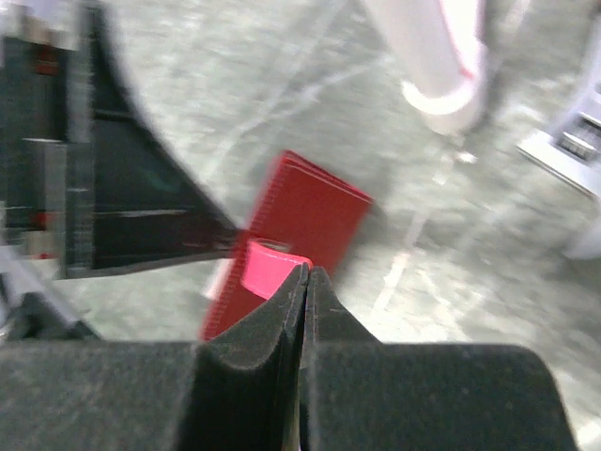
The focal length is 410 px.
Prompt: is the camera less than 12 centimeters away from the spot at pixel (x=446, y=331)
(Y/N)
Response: N

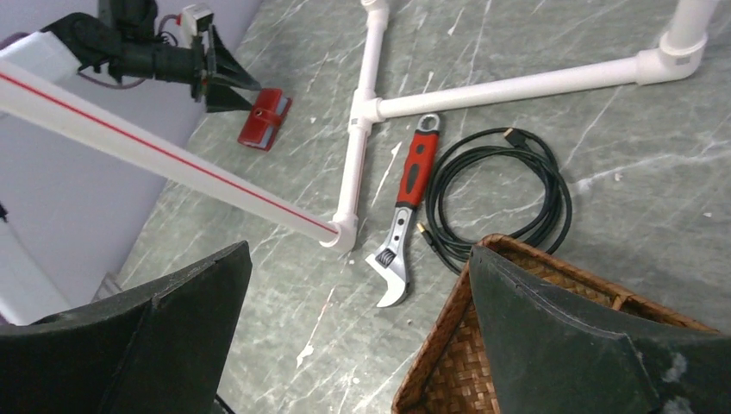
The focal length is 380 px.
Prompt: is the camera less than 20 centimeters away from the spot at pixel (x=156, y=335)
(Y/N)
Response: Y

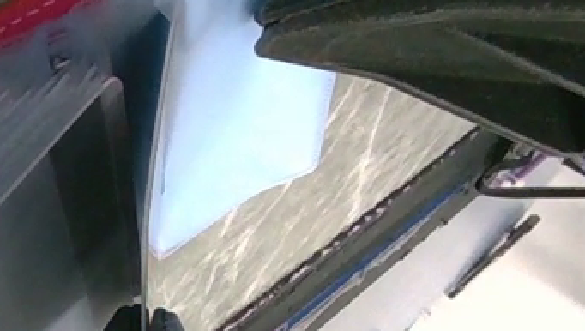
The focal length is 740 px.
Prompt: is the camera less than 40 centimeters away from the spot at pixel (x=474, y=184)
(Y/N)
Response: N

